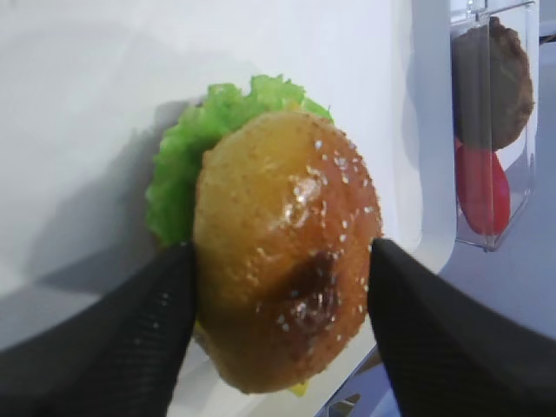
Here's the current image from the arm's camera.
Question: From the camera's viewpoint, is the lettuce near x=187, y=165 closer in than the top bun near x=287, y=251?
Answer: no

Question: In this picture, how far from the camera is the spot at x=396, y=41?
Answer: about 11.6 inches

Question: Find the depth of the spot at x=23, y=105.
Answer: about 5.1 inches

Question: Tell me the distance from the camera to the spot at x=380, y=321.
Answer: about 4.4 inches

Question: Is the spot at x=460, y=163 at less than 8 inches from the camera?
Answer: no

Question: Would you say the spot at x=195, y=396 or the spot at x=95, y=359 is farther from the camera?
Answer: the spot at x=195, y=396

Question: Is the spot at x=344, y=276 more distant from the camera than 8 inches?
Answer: no

